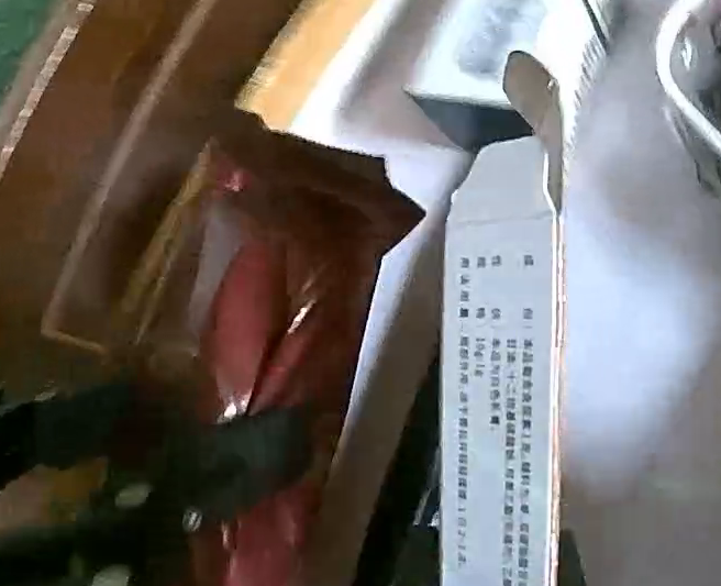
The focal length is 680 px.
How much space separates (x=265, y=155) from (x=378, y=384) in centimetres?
7.2

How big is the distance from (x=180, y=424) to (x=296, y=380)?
0.03 m

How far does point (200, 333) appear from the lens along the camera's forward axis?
0.16 meters

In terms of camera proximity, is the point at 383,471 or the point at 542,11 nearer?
the point at 542,11

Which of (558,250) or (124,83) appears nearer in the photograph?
(558,250)

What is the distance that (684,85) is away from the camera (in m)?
0.14

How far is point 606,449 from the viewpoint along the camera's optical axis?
15.1 centimetres

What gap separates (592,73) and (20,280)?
0.77 m

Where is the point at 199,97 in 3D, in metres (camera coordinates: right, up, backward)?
(-0.222, 0.262, -0.872)

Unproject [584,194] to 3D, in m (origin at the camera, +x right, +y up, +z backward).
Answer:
(0.059, 0.027, -0.173)

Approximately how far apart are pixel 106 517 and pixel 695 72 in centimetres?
15.5

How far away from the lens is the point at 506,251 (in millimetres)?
89

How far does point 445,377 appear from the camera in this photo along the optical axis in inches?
3.72

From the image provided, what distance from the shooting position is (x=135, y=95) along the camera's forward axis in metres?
0.81

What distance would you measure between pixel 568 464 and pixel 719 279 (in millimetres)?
58

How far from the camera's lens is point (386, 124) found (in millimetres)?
222

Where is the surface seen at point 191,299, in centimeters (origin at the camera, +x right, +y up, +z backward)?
(-4.2, -0.1, -16.5)

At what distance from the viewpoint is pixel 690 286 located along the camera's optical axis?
14.9 centimetres

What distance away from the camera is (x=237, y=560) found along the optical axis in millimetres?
153

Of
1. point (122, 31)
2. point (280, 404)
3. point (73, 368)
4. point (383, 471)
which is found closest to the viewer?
point (280, 404)

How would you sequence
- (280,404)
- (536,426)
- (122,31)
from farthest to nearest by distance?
1. (122,31)
2. (280,404)
3. (536,426)

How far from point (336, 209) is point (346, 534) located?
9.1 centimetres

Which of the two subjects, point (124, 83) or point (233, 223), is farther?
point (124, 83)
